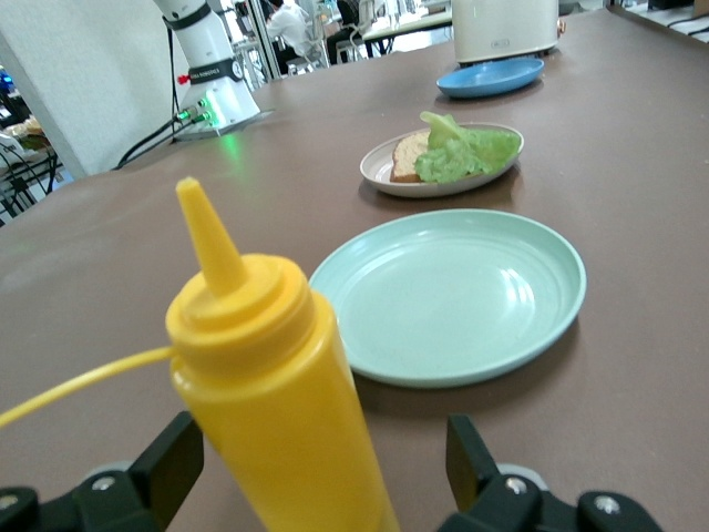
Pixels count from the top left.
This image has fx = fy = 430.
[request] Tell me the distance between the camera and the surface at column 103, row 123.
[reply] Roughly 110.8 centimetres.
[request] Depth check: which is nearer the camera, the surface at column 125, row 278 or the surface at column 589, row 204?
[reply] The surface at column 589, row 204 is the nearer one.
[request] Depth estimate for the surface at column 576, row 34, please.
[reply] Approximately 106.3 centimetres.
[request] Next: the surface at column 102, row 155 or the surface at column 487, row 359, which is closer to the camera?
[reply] The surface at column 487, row 359, it seems.
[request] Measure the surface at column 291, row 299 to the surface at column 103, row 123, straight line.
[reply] They're about 125.7 centimetres apart.
